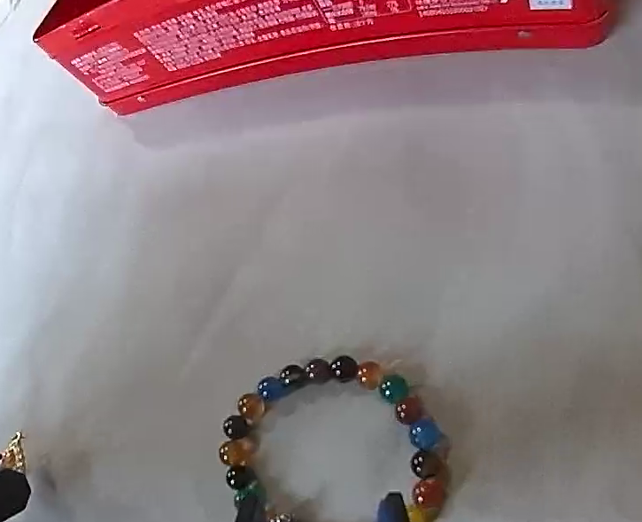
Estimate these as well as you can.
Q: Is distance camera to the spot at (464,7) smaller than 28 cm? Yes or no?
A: yes
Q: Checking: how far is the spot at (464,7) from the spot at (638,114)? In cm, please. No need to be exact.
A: about 7 cm
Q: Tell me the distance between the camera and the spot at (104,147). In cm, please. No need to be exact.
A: about 27 cm
